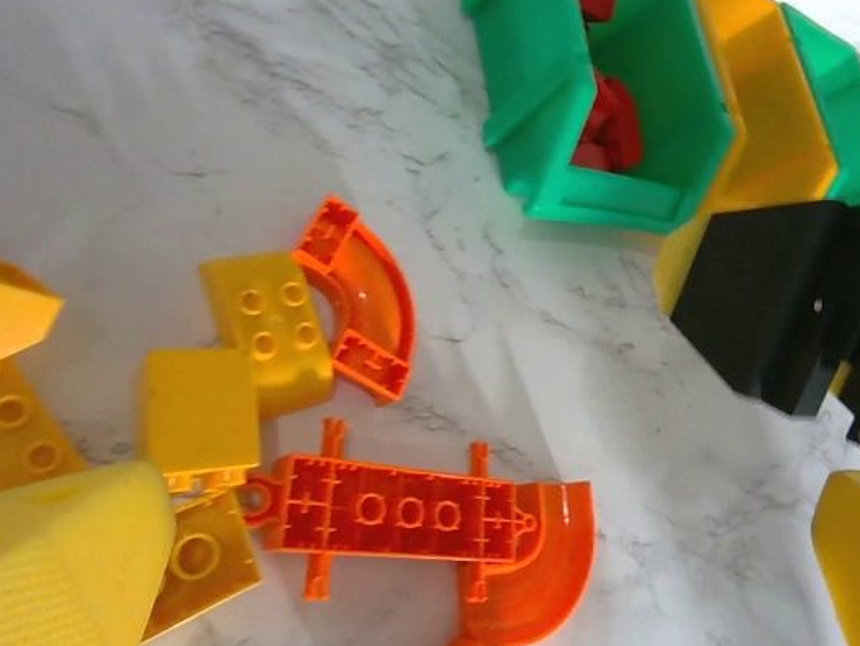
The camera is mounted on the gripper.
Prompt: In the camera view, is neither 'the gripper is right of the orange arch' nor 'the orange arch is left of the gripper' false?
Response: Yes.

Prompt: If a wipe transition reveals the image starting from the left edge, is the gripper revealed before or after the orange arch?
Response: After.

